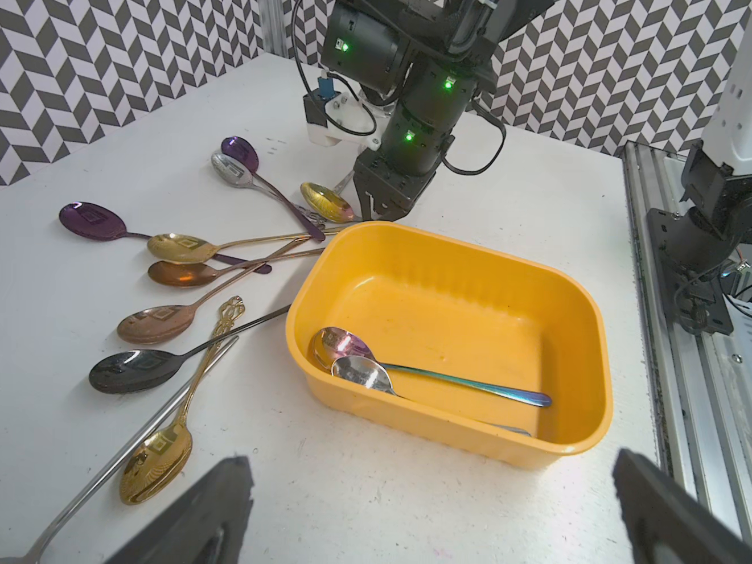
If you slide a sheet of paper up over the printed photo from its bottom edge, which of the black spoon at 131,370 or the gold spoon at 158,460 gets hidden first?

the gold spoon

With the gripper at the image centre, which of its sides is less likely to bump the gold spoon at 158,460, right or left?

right

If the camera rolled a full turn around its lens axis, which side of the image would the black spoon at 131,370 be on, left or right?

left

